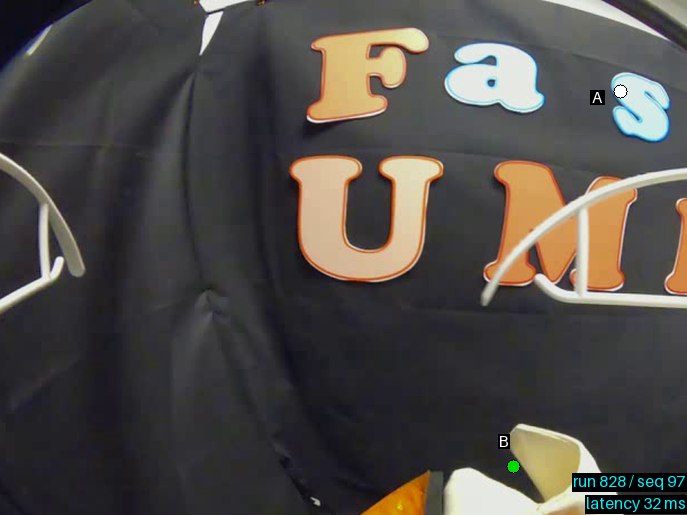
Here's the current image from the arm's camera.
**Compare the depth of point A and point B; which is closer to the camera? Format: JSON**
{"result": "point A"}

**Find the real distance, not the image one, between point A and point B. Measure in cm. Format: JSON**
{"result_cm": 119.6}

